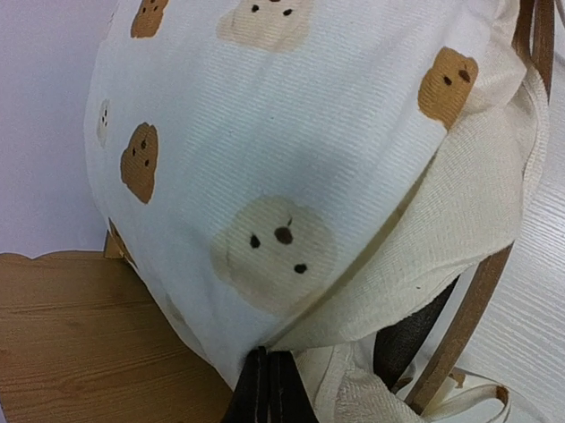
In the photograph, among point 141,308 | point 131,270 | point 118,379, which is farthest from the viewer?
point 131,270

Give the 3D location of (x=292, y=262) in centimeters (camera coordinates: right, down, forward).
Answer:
(0.3, 1.5, 8.9)

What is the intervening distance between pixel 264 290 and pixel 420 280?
0.049 m

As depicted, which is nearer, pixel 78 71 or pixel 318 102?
pixel 318 102

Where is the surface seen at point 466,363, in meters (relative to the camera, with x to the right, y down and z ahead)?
(0.154, 0.127, 0.202)

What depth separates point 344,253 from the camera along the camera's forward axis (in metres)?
0.084

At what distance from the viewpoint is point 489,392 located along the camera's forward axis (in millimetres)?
182

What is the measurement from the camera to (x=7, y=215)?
1.163 ft

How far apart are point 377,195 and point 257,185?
0.037 metres

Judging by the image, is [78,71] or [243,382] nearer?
[243,382]

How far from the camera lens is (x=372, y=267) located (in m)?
0.086

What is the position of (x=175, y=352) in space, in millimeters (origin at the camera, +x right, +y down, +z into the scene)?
(-92, 122, 232)

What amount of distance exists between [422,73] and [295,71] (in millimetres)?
38

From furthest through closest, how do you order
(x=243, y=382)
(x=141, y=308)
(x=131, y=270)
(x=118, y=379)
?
1. (x=131, y=270)
2. (x=141, y=308)
3. (x=118, y=379)
4. (x=243, y=382)

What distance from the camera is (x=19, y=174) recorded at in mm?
352

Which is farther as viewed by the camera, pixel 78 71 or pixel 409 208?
pixel 78 71

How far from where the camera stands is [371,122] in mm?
79

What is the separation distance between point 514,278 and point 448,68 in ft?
0.662

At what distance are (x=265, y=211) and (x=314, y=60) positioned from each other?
4.9 centimetres

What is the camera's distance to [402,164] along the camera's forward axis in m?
0.078

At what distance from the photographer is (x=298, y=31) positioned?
0.286 feet

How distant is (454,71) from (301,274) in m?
0.076

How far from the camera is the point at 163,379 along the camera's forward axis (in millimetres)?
197
